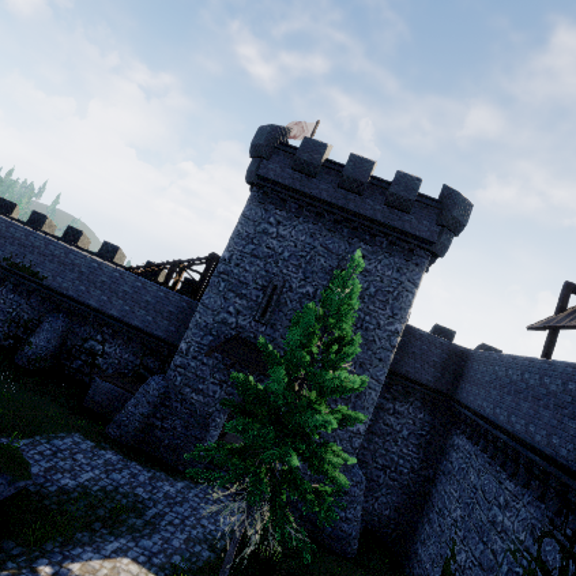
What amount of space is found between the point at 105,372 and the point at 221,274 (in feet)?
32.1

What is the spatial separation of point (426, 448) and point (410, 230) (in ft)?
37.1

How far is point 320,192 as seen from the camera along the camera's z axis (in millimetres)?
21762

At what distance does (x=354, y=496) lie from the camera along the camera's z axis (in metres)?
20.6

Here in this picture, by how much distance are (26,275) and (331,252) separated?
18.5m

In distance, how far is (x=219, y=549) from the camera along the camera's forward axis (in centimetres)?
1648

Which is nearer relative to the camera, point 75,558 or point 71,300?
point 75,558

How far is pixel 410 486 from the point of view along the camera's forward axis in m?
23.2

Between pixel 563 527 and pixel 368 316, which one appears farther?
pixel 368 316

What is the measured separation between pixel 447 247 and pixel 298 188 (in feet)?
26.3

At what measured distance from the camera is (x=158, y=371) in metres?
26.2

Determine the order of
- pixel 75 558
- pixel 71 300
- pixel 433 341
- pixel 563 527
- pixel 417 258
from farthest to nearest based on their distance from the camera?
pixel 71 300 > pixel 433 341 > pixel 417 258 > pixel 75 558 > pixel 563 527

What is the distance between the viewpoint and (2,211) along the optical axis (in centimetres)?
3265

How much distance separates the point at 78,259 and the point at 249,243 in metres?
11.4

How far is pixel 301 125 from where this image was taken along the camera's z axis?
2920 centimetres

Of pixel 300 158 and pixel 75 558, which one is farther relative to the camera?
pixel 300 158

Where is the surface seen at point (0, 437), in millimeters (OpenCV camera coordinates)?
(-10436, 5336, 17620)

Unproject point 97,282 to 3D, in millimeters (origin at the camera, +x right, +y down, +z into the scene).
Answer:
(-11101, -491, 26717)

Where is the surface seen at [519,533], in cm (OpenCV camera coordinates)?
(668, 693, 1293)

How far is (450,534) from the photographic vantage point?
17971 mm

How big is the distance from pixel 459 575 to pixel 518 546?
13.4 feet

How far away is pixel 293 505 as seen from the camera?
20.8 meters

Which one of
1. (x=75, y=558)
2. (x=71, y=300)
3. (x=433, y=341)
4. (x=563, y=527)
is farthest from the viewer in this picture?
(x=71, y=300)
